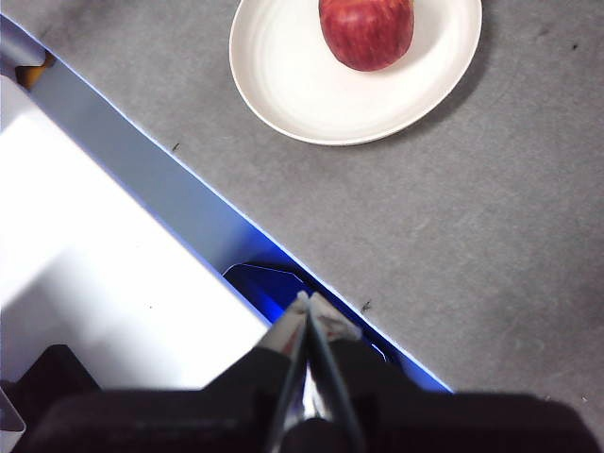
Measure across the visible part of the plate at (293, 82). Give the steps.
True span: about 18.6 cm
Edges: (232, 72), (464, 72)
Span in pixels = 464 - 232 = 232 px
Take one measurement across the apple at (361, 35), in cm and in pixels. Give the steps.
True span: about 6.5 cm
Edges: (324, 35), (411, 35)
Span in pixels = 411 - 324 = 87 px
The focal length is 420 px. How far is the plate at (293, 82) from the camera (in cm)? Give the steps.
Depth = focal length * true span / span in pixels = 420 * 18.6 / 232 = 33.7 cm
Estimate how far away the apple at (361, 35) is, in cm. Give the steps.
Depth = focal length * true span / span in pixels = 420 * 6.5 / 87 = 31.4 cm
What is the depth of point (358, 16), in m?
0.292
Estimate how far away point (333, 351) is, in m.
0.095
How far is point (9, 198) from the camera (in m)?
0.415
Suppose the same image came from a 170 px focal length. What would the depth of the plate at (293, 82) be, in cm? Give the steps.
Depth = focal length * true span / span in pixels = 170 * 18.6 / 232 = 13.6 cm
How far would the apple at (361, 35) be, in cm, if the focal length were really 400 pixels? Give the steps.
Depth = focal length * true span / span in pixels = 400 * 6.5 / 87 = 29.9 cm
